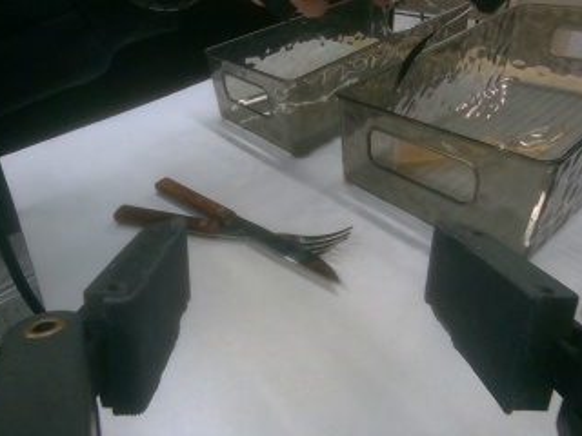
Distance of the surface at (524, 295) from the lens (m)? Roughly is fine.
Roughly 0.07 m from the viewpoint.

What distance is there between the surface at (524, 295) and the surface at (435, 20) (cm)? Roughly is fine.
Straight line: 42 cm.

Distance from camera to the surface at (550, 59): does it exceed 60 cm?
No

